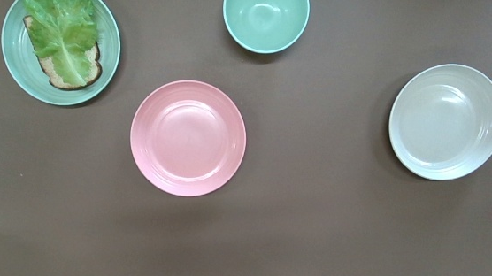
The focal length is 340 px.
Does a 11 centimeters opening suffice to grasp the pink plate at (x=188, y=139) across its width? Nope.
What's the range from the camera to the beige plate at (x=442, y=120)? Its depth is about 59.3 centimeters.
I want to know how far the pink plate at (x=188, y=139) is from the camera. Looks like 60.8 centimeters.
